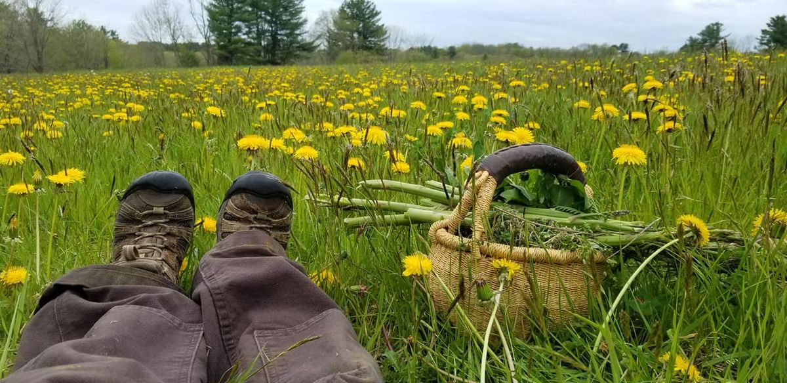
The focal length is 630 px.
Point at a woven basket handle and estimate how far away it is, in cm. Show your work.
Pixel: (505, 169)
Endpoints: (445, 222), (559, 149)
Span in the image = sqrt((559 - 445)^2 + (222 - 149)^2) = 135 px
Actual span ≈ 16.4 cm
Distance from the camera = focal length * actual span / span in the image = 630 * 16.4 / 135 = 76.5 cm
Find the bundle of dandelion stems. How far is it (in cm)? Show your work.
Pixel: (515, 220)
Endpoints: (310, 198), (741, 242)
Span in the image = sqrt((741 - 310)^2 + (242 - 198)^2) = 433 px
Actual span ≈ 53.6 cm
Distance from the camera = focal length * actual span / span in the image = 630 * 53.6 / 433 = 78.0 cm
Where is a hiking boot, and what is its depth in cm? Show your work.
Pixel: (154, 224)
Endpoints: (145, 269), (166, 172)
Span in the image = sqrt((166 - 145)^2 + (269 - 172)^2) = 99 px
Actual span ≈ 16.3 cm
Distance from the camera = focal length * actual span / span in the image = 630 * 16.3 / 99 = 103.7 cm
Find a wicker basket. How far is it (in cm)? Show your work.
Pixel: (540, 267)
Endpoints: (484, 160), (528, 334)
Span in the image = sqrt((528 - 484)^2 + (334 - 160)^2) = 179 px
Actual span ≈ 21.0 cm
Distance from the camera = focal length * actual span / span in the image = 630 * 21.0 / 179 = 73.9 cm
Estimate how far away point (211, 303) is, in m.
0.769
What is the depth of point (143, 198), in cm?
103.9
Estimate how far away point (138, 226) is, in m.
1.017
